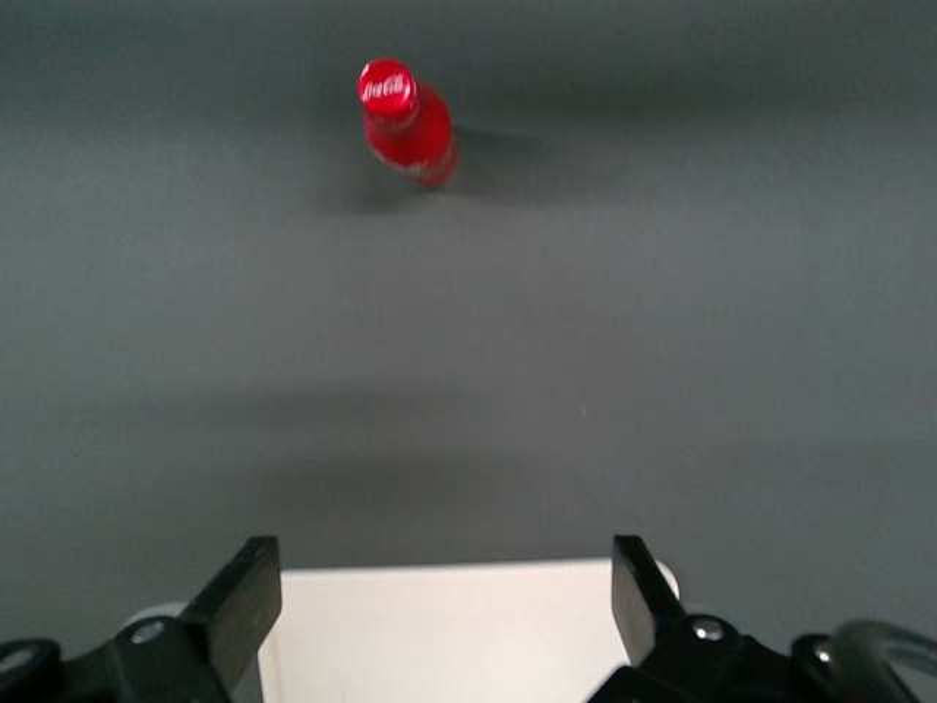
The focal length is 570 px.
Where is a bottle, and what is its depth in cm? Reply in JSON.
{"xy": [407, 125], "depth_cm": 29.7}
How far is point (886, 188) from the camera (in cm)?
45.7
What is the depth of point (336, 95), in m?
0.440
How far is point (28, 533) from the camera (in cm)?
49.4
